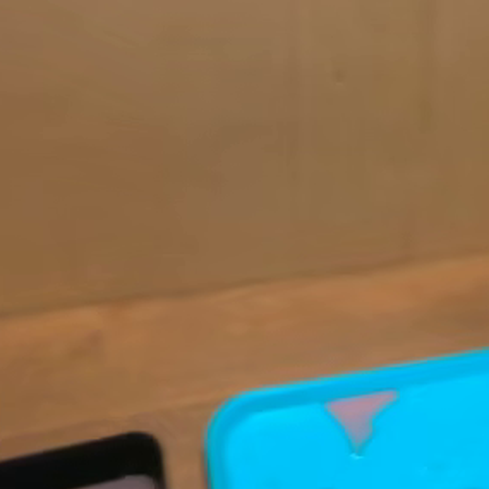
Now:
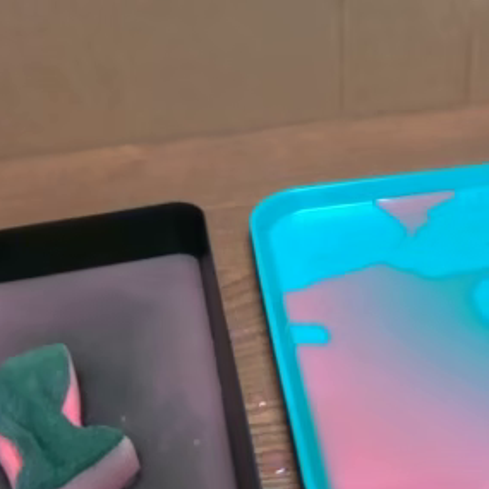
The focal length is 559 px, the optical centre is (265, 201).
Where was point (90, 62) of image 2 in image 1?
[51, 235]
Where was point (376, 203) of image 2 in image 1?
[325, 406]
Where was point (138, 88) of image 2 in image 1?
[98, 256]
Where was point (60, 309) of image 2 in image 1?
out of view
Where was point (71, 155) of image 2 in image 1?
[30, 319]
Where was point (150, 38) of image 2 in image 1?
[111, 214]
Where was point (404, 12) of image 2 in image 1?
[354, 187]
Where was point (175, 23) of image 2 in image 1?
[137, 200]
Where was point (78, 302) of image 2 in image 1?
out of view
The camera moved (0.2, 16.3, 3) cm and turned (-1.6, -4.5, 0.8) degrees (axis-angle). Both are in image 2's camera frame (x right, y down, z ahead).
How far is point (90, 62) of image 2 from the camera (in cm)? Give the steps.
In image 1: (51, 235)
Lens distortion: small
With the camera's turn undone = (51, 235) rotated by (1.6, 4.5, -0.8) degrees = (101, 221)
Shift in y = 221 − 62 = 159 px
Pixels from centre = 221 − 201 = 20 px
Depth = (focal length × move down − pixels from centre × move ahead) ÷ shift = (559 × 16.3 − 20 × 3) ÷ 159 = (9111.7 − 60) ÷ 159 = 9051.7 ÷ 159 = 56.9 cm
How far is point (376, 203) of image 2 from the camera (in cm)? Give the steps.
In image 1: (325, 406)
Lens distortion: small
With the camera's turn undone = (325, 406) rotated by (1.6, 4.5, -0.8) degrees = (372, 390)
Shift in y = 390 − 203 = 187 px
Pixels from centre = 390 − 201 = 189 px
Depth = (focal length × move down − pixels from centre × move ahead) ÷ shift = (559 × 16.3 − 189 × 3) ÷ 187 = (9111.7 − 567) ÷ 187 = 8544.7 ÷ 187 = 45.7 cm
